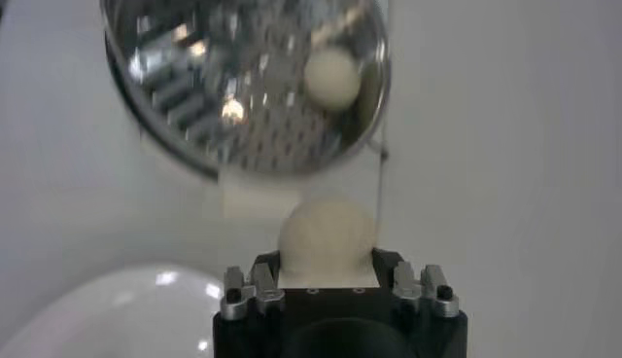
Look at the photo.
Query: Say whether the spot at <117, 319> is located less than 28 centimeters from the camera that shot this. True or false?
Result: false
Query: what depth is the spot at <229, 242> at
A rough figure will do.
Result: around 48 centimeters
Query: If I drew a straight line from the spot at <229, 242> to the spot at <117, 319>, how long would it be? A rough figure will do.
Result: around 17 centimeters
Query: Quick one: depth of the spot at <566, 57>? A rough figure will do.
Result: around 44 centimeters
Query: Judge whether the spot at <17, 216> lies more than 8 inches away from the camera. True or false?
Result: true
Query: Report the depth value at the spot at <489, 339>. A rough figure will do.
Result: around 44 centimeters
